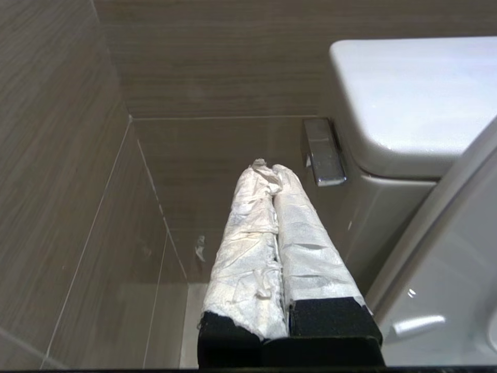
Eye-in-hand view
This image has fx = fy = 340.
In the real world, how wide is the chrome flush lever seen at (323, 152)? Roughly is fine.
roughly 0.03 meters
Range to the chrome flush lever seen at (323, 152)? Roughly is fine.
Estimated at 0.32 meters.
